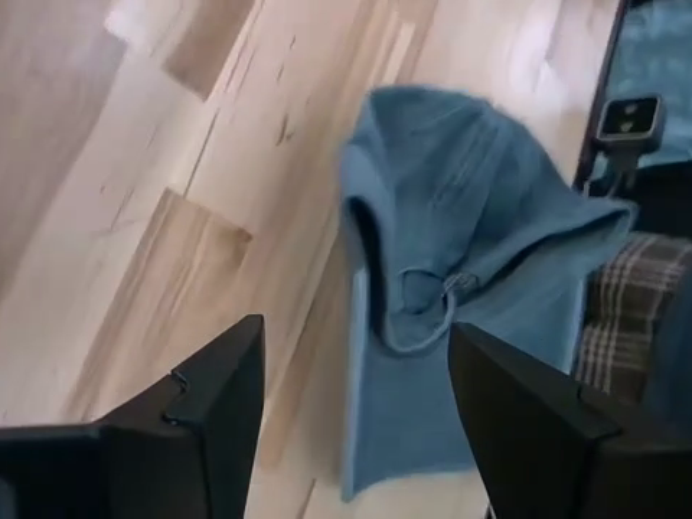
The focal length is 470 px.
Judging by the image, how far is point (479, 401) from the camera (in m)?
0.09

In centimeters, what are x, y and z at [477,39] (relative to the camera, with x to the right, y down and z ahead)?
(9.5, -15.9, 34.0)

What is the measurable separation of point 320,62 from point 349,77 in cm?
2.1

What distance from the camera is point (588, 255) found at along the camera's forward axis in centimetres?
26.7

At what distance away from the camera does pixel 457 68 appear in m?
0.33

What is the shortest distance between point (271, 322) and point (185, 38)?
0.13 metres

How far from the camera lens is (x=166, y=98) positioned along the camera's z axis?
192mm

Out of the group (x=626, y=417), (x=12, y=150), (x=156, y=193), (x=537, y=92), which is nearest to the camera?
(x=626, y=417)

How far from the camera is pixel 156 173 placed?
0.625ft

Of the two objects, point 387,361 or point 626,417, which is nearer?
point 626,417

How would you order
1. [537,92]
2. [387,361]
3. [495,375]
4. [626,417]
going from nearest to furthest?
[626,417] < [495,375] < [387,361] < [537,92]

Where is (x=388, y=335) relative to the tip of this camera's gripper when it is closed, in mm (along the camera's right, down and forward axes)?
(16, 21, 142)

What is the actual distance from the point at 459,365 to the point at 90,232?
0.478ft

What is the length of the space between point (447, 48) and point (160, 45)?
0.656ft

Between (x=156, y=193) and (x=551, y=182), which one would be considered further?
(x=551, y=182)

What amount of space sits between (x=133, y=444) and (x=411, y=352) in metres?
0.23

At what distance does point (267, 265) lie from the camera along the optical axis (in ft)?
0.75

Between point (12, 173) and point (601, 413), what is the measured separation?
18.5cm

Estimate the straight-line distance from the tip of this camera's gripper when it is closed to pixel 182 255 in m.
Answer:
0.12

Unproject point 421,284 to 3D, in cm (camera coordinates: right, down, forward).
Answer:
(4.5, 1.5, 28.1)

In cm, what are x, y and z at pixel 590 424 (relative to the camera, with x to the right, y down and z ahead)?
(3.3, 2.3, 6.4)

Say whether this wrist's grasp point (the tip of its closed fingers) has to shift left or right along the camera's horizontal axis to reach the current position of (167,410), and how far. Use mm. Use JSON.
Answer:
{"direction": "left", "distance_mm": 31}

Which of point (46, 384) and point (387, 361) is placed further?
point (387, 361)

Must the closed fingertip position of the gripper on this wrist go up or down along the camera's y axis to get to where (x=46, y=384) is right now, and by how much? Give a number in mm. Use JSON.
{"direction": "down", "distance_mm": 26}

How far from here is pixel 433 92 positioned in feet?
0.80

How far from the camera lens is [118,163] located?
181 millimetres

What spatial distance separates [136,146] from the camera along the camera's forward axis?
185 mm
